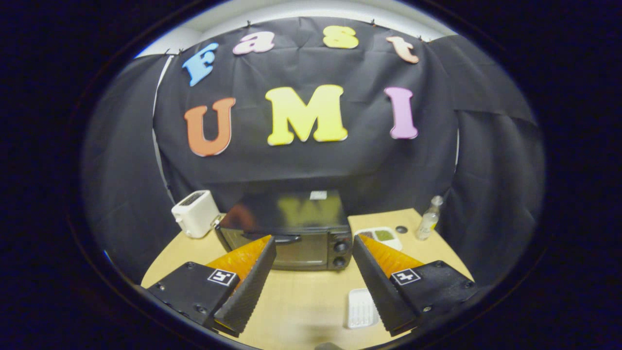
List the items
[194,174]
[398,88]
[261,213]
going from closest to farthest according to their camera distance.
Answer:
[261,213]
[398,88]
[194,174]

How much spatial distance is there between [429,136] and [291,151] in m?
0.685

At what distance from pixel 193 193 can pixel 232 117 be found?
1.427 ft

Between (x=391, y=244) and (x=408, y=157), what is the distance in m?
0.464

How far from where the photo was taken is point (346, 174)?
661mm

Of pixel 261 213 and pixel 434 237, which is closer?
pixel 261 213

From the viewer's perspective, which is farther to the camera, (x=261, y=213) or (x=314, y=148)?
(x=314, y=148)

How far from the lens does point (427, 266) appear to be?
6.3 cm

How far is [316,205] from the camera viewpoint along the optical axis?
0.408 metres

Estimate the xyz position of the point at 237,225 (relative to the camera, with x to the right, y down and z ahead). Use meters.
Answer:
(-0.182, 0.129, 0.316)

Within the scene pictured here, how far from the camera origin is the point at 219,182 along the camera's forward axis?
63.0cm

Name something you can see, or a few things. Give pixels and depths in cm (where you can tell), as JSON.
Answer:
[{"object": "small dark cap", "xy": [401, 229], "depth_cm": 50.1}, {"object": "white ridged tray", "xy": [362, 308]}, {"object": "wooden table", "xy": [301, 297]}, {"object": "clear bottle", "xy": [428, 218]}, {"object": "black toaster oven", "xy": [291, 233], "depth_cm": 29.5}, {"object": "white pop-up toaster", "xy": [195, 213], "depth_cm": 44.5}]

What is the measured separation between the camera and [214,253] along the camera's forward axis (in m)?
0.391

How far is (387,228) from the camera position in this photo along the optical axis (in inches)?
20.23

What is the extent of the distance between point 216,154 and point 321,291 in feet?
2.346

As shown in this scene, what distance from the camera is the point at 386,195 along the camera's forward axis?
700 mm

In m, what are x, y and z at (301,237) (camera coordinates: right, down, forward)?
(-0.029, 0.142, 0.298)

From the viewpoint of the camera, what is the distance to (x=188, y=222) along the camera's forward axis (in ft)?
1.350
